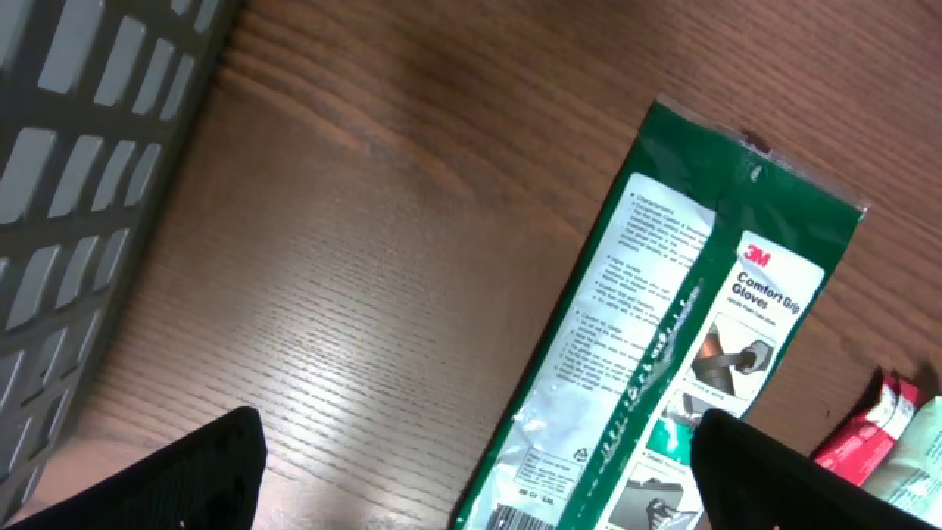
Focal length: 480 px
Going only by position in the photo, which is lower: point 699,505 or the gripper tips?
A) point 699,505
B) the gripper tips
A

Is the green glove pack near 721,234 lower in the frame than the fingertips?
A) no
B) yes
A

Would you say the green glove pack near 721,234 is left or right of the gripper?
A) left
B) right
B

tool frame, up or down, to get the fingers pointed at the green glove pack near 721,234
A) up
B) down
B

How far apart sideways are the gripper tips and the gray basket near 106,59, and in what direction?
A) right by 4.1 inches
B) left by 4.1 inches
B

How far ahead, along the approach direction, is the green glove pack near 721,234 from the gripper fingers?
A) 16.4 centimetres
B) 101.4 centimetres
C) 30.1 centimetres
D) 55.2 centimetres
A

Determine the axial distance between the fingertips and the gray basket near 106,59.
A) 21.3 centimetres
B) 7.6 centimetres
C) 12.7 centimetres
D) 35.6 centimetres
B

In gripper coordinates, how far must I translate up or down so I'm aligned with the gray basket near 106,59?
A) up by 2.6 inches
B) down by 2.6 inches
A

